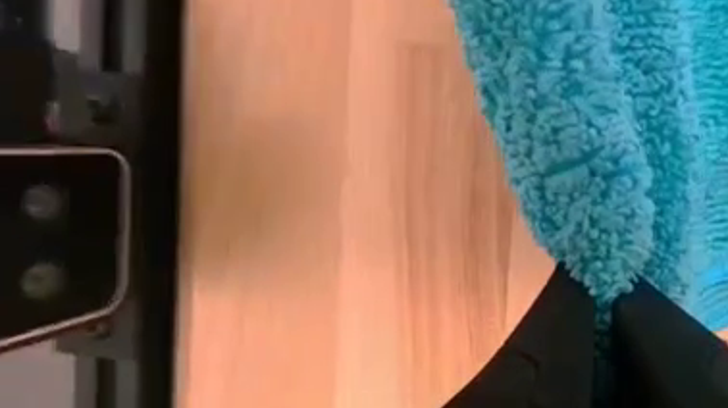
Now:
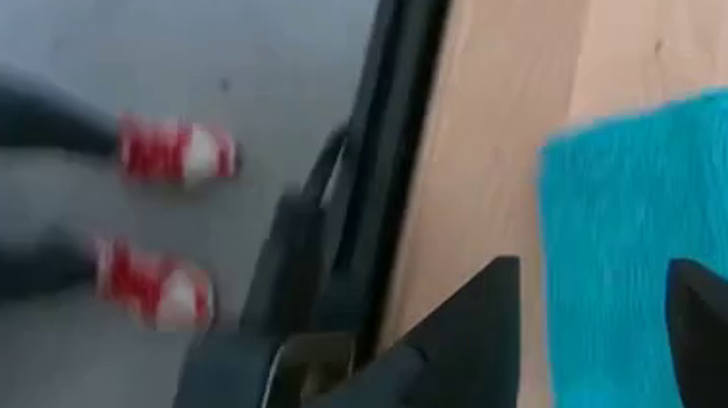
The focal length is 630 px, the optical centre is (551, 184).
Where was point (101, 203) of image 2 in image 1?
hidden
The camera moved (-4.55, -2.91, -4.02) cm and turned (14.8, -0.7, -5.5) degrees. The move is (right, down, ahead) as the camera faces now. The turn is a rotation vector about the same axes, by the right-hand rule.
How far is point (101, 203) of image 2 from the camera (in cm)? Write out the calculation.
Same point in image 1: hidden, so can't triangulate
Depth by eye: about 107.4 cm
